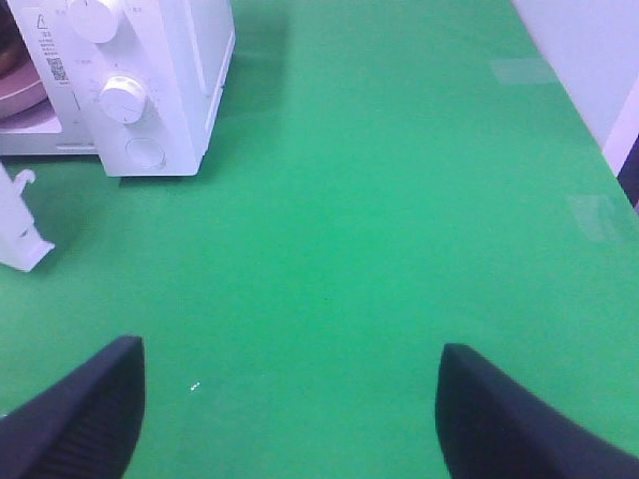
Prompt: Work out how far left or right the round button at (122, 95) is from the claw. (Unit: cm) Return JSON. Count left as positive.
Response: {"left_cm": 13.8}

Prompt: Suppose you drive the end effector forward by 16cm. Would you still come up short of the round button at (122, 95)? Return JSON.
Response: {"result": true}

